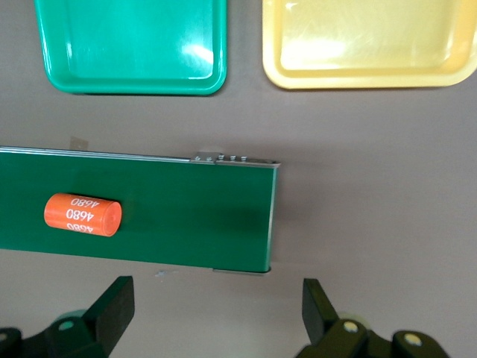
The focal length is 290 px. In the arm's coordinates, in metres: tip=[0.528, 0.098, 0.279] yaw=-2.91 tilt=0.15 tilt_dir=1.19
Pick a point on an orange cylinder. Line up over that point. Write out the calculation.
Orange cylinder: pixel (68, 212)
Going straight down, the gripper lands at: (245, 186)
Error right in the image: about -0.221 m
Error up in the image: about -0.027 m
Image right, in the arm's axes = (cos(yaw), sin(yaw)) = (cos(-2.91), sin(-2.91)) = (-0.973, -0.230)
Image up, in the arm's axes = (-sin(yaw), cos(yaw)) = (0.230, -0.973)
Move = error right * image right + error up * image up = -0.221 * (-0.973, -0.230) + (-0.027) * (0.230, -0.973) = (0.209, 0.077) m
Target = tip + move = (0.528, 0.098) + (0.209, 0.077) = (0.737, 0.175) m
Length of the move = sqrt(0.209^2 + 0.077^2) = 0.223 m
Lined up before moving (within 0.02 m)? 0.223 >= 0.02, so no
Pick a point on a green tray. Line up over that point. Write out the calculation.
Green tray: pixel (105, 46)
Going straight down, the gripper lands at: (245, 186)
Error right in the image: about -0.200 m
Error up in the image: about 0.186 m
Image right, in the arm's axes = (cos(yaw), sin(yaw)) = (cos(-2.91), sin(-2.91)) = (-0.973, -0.230)
Image up, in the arm's axes = (-sin(yaw), cos(yaw)) = (0.230, -0.973)
Move = error right * image right + error up * image up = -0.200 * (-0.973, -0.230) + 0.186 * (0.230, -0.973) = (0.237, -0.135) m
Target = tip + move = (0.528, 0.098) + (0.237, -0.135) = (0.765, -0.037) m
Length of the move = sqrt(0.237^2 + (-0.135)^2) = 0.273 m
Lined up before moving (within 0.02 m)? 0.273 >= 0.02, so no
